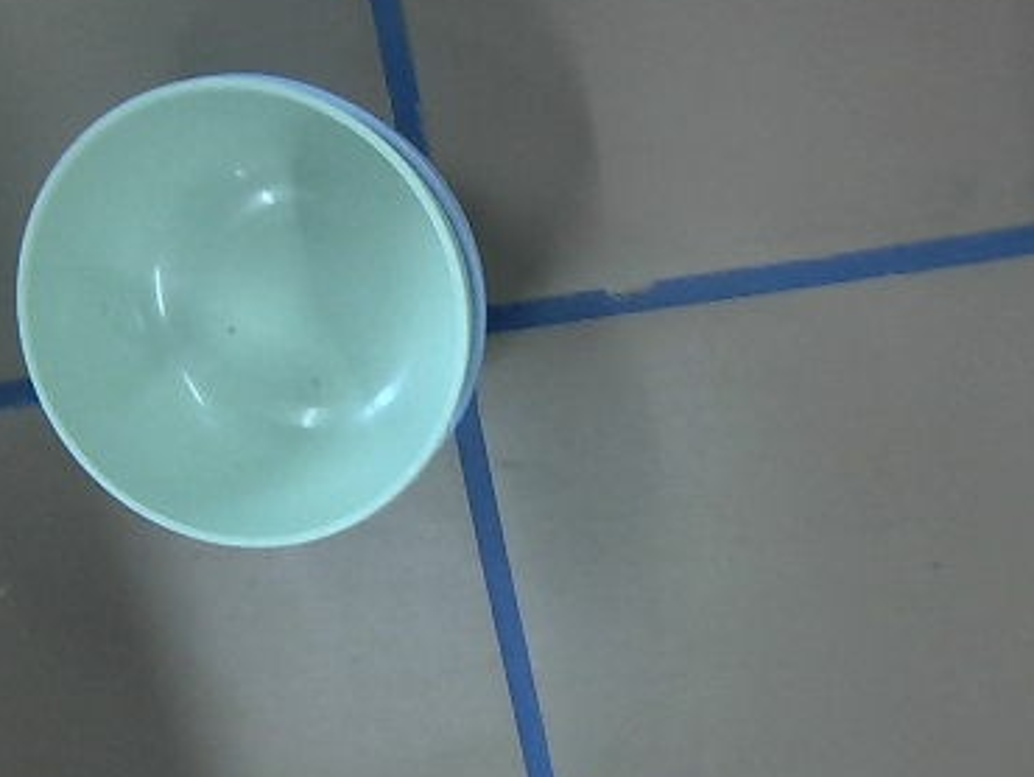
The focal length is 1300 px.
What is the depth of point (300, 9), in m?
0.414
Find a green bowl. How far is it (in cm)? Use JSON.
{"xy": [255, 294], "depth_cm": 43.6}
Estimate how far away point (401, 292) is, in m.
0.423
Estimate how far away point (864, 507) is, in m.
0.444
